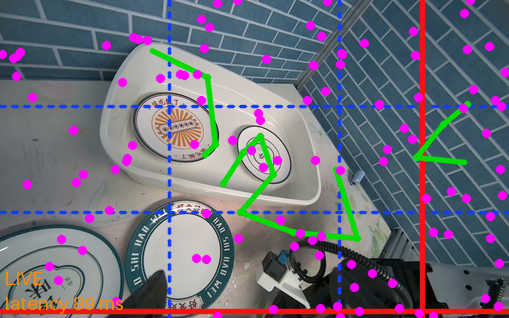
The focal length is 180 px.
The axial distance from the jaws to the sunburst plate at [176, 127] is 349 millimetres.
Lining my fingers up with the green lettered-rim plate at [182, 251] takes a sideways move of 115 millimetres left.
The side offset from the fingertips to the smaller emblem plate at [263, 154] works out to 50 millimetres right.
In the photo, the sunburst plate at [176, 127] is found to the left of the gripper.
